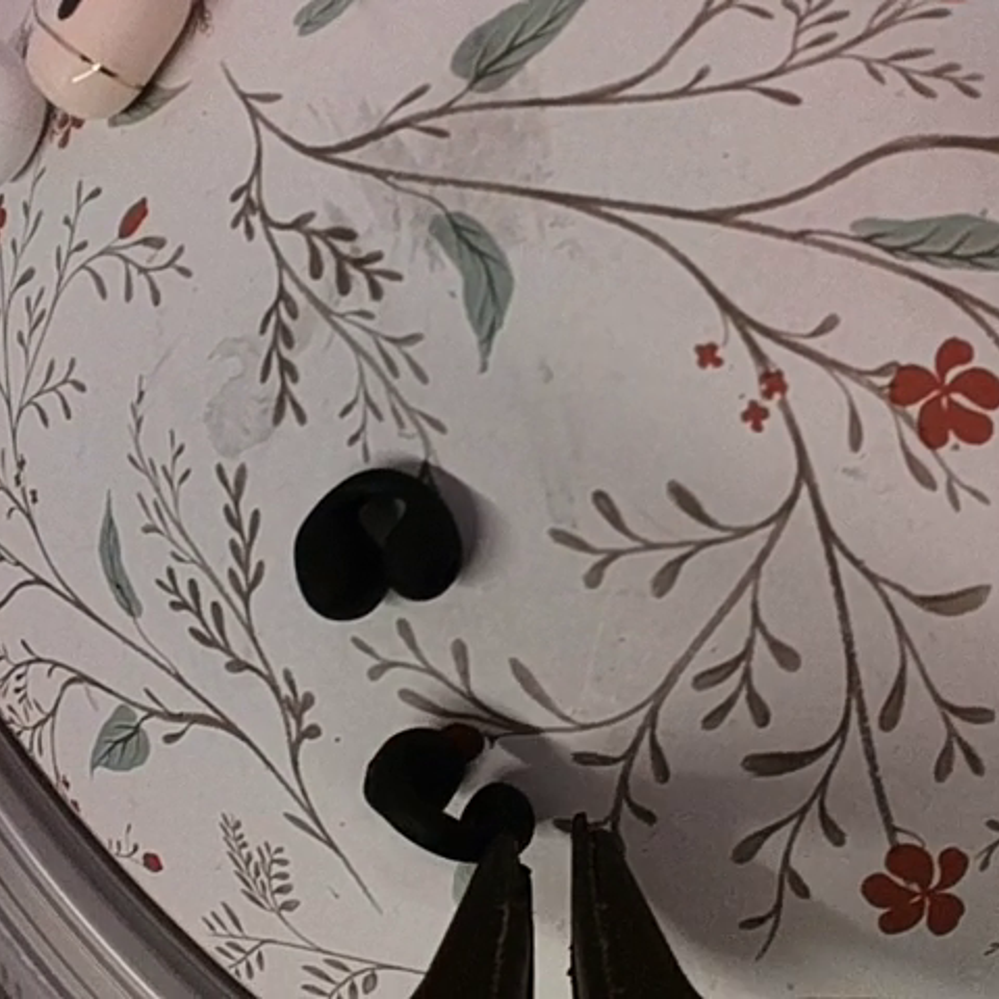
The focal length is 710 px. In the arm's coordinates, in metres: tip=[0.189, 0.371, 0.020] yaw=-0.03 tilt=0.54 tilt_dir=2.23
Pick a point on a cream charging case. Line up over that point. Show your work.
Cream charging case: at (94, 50)
Going straight down, the gripper lands at: (576, 822)
Error right in the picture ≈ -0.100 m
Error up in the picture ≈ 0.152 m
Picture right, in the arm's axes = (cos(yaw), sin(yaw)) = (cos(-0.03), sin(-0.03)) = (1.000, -0.030)
Picture up, in the arm's axes = (-sin(yaw), cos(yaw)) = (0.030, 1.000)
Move = error right · picture right + error up · picture up = -0.100 · (1.000, -0.030) + 0.152 · (0.030, 1.000) = (-0.095, 0.155) m
New position = tip + move = (0.189, 0.371) + (-0.095, 0.155) = (0.094, 0.526) m
Distance to move = √((-0.095)² + 0.155²) = 0.182 m
Lined up before the move (within 0.02 m)? 0.182 ≥ 0.02, so no
